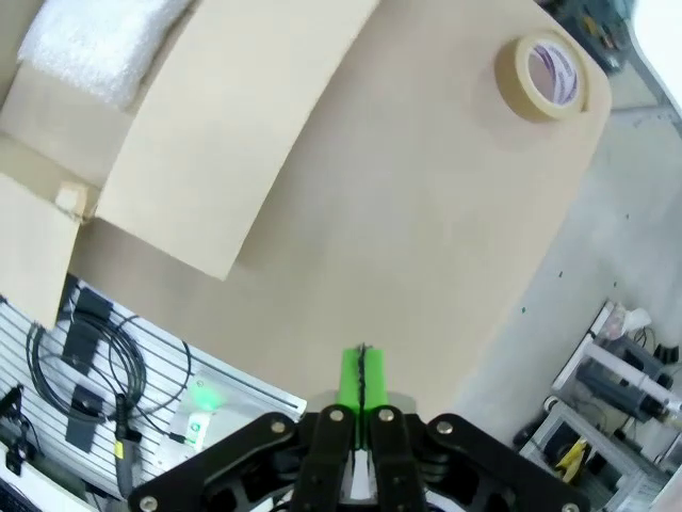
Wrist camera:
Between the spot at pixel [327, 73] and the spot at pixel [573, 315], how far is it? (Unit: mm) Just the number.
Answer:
1744
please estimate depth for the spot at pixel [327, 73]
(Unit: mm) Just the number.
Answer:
265
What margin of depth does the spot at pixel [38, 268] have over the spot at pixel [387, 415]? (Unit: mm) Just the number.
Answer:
154
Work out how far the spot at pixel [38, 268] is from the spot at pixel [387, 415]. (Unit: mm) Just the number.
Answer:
330
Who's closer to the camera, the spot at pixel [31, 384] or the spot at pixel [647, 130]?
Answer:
spot at pixel [31, 384]
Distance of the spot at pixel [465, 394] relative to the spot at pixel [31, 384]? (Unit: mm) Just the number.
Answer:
1572
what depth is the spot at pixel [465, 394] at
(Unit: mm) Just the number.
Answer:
1555
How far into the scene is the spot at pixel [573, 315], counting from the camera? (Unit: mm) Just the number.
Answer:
1555
